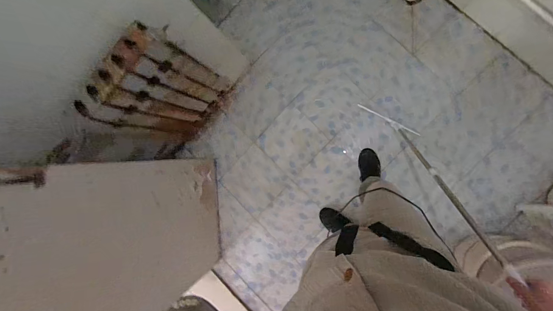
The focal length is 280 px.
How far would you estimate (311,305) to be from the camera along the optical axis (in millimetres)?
377

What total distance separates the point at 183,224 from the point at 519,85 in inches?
69.90

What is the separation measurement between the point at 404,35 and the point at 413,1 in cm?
18.7

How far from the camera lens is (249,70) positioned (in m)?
1.56

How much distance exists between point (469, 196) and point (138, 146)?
5.196ft

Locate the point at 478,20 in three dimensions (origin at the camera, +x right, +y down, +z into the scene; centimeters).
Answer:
(97.6, -65.1, 132.3)

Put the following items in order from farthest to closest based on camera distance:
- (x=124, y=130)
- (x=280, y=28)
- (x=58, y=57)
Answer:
(x=280, y=28) > (x=124, y=130) > (x=58, y=57)

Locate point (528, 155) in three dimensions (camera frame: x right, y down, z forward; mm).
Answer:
(1255, 2, 1347)

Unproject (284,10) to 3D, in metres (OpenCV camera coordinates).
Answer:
(0.049, -0.850, 1.646)

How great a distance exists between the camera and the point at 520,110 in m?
1.33

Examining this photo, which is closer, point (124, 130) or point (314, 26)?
point (124, 130)

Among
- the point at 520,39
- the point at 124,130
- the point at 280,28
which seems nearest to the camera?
the point at 124,130

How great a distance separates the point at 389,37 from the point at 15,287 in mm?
1642

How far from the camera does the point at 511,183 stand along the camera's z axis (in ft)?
4.50

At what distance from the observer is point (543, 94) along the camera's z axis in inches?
50.83

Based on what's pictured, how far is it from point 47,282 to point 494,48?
6.368 feet

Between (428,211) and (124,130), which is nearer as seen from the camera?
(124,130)

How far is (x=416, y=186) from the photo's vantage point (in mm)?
1393

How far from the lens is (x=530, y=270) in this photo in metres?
1.00

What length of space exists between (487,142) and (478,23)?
583mm

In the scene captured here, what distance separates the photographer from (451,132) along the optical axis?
4.523 ft

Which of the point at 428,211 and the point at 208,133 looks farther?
the point at 208,133

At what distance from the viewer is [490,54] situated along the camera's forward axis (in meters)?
1.36
